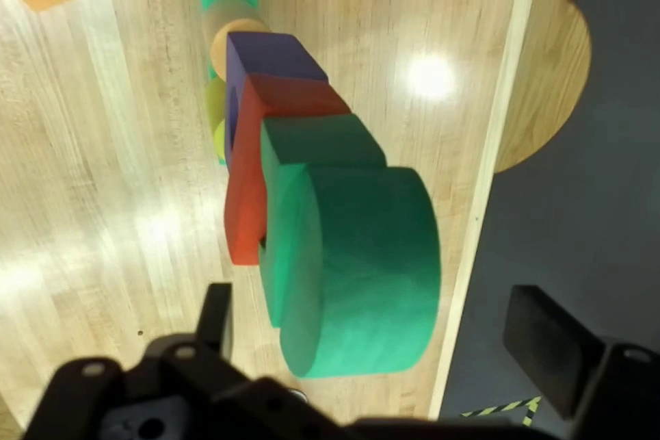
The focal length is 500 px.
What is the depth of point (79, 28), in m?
0.40
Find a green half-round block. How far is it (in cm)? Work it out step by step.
Pixel: (359, 317)
Edge pixels: (359, 373), (363, 168)
Apparent span = √((363 - 359)² + (373 - 168)²) = 205 px
Actual span ≈ 6.7 cm
Distance from the camera = focal length × actual span / apparent span = 500 × 6.7 / 205 = 16.3 cm
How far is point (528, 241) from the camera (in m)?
2.04
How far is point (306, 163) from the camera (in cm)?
16.2
